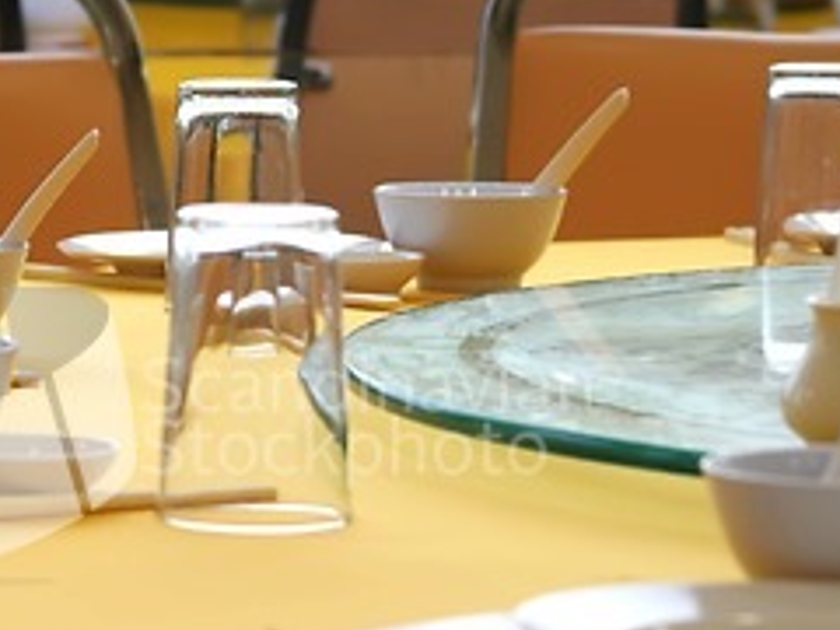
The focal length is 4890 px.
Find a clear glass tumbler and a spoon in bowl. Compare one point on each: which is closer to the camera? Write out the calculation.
Clear glass tumbler: pixel (257, 372), depth ≈ 189.8 cm
Spoon in bowl: pixel (50, 190), depth ≈ 233.7 cm
Comparison: 189.8 < 233.7
Closer to the camera: clear glass tumbler
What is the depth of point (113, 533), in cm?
185.1
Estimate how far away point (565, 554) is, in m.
1.822
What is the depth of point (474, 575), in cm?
179.3
